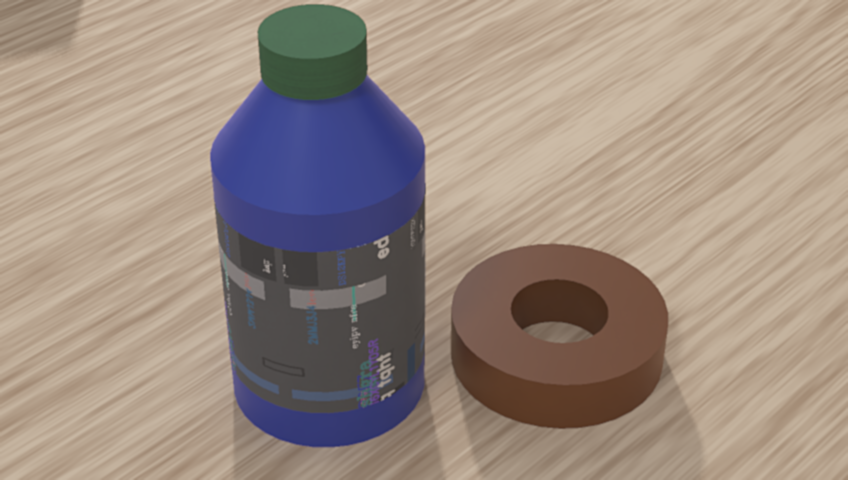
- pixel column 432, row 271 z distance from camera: 53 cm.
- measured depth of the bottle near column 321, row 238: 41 cm.
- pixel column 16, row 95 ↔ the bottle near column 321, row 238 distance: 26 cm.
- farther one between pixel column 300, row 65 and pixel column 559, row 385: Pixel column 559, row 385.
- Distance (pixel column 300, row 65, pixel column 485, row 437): 14 cm.
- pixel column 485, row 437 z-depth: 47 cm.
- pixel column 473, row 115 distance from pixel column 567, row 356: 17 cm.
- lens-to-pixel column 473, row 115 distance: 61 cm.
